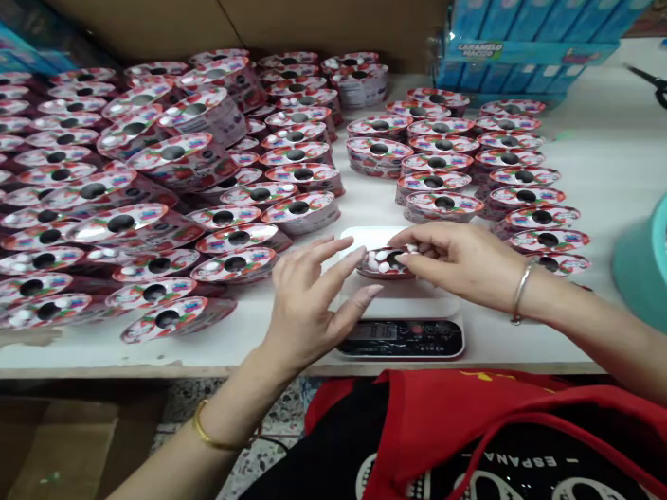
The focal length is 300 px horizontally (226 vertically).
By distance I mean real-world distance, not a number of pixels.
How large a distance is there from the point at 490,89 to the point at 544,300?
45.0cm

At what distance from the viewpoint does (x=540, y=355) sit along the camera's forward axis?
320 millimetres

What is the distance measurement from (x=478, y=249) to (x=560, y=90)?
44.7 cm

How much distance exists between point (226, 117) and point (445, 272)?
0.348 metres

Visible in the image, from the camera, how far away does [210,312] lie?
14.05 inches

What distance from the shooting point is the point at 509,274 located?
173 mm

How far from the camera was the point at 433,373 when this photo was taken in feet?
0.832

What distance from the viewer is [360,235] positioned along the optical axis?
371 mm

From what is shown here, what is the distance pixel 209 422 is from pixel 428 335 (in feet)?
0.715

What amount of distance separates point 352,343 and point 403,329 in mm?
60

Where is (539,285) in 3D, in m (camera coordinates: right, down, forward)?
(0.127, 0.029, 0.165)

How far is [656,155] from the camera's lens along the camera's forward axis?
375 mm

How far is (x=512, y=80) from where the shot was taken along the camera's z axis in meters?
0.382

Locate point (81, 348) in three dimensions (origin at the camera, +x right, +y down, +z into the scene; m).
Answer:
(-0.294, 0.154, 0.419)

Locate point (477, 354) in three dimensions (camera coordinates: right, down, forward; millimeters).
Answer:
(171, 163, 334)

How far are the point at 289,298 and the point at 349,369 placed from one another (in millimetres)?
173

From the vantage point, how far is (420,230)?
22.4cm

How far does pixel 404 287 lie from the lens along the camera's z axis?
33.3 cm
